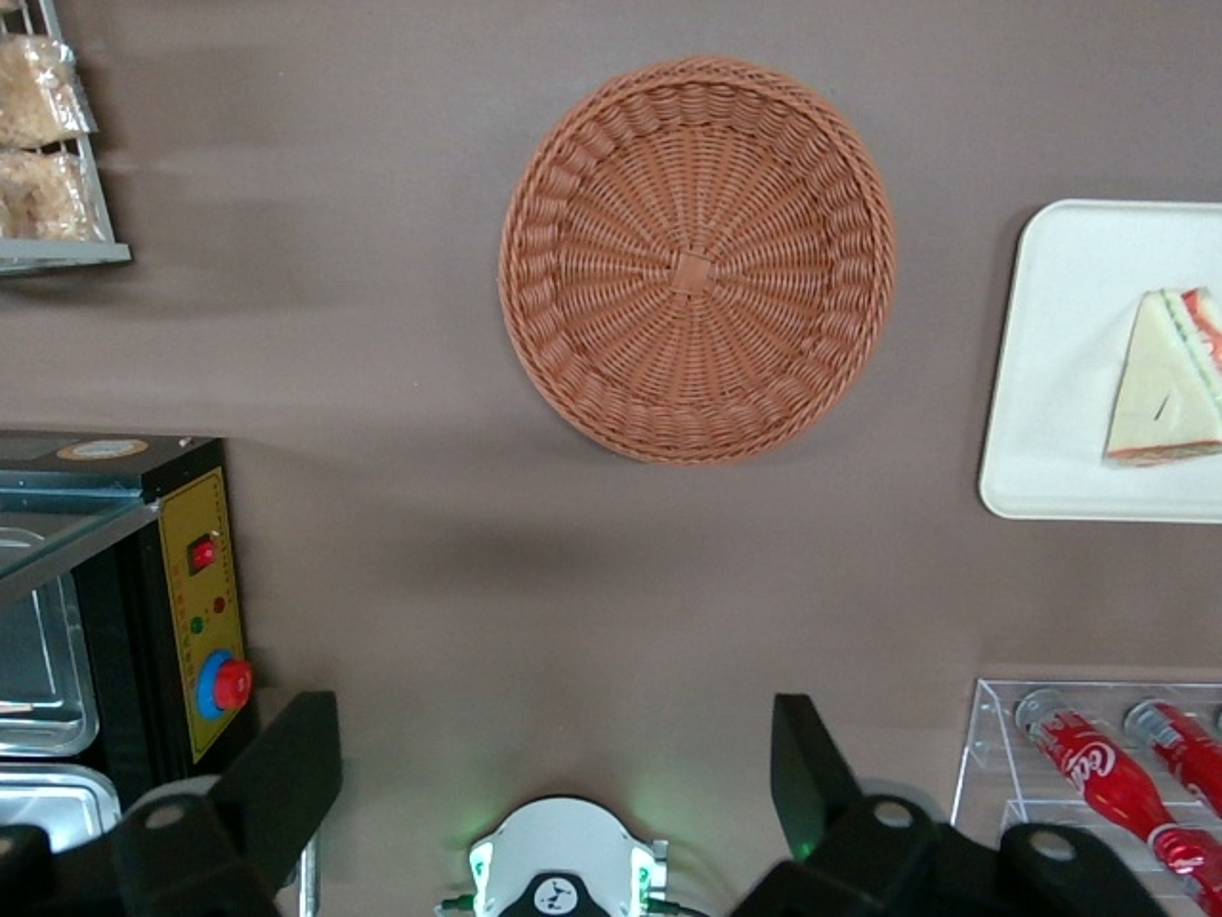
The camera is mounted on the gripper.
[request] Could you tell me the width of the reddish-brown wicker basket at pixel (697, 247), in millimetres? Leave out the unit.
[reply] 288
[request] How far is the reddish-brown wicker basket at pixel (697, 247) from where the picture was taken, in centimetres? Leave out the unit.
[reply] 58.4
